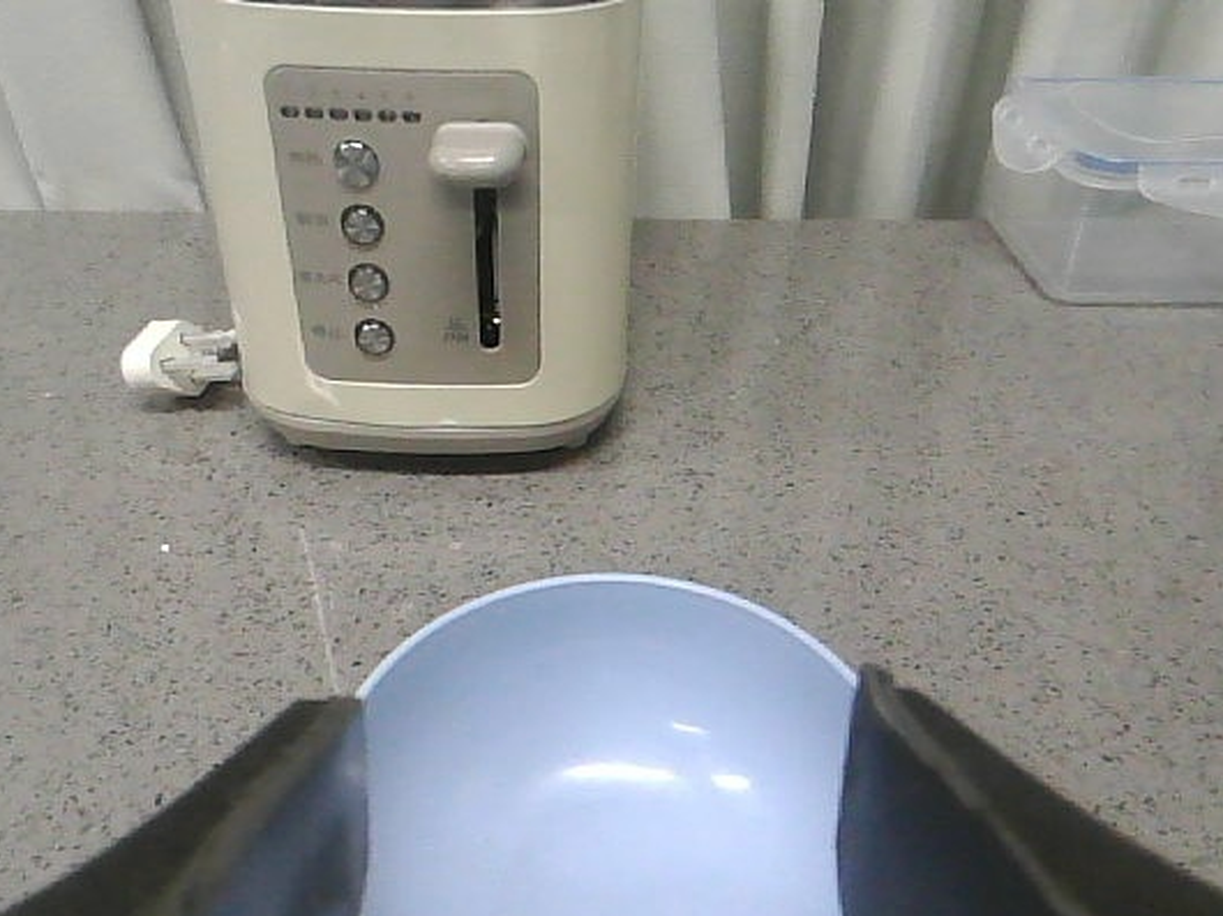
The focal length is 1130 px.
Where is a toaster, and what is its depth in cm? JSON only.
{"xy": [411, 220], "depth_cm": 37.1}
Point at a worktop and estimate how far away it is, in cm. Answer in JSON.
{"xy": [1062, 508], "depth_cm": 43.2}
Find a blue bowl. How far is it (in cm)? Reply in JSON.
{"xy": [612, 831], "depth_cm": 30.7}
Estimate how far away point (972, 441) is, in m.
0.469
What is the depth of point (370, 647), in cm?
36.6
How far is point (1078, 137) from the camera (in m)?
0.540
